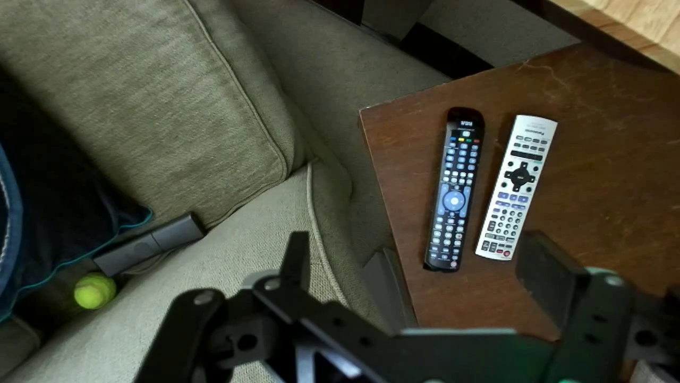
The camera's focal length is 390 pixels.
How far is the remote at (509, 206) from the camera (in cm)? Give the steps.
Physical span ≈ 19.1 cm
Endpoints: (493, 258), (537, 117)
Apparent span = √((537 - 493)² + (258 - 117)²) = 148 px
Depth = focal length × physical span / apparent span = 390 × 19.1 / 148 = 50.3 cm
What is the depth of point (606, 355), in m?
0.079
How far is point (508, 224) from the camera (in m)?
0.511
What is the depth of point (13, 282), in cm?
51.9
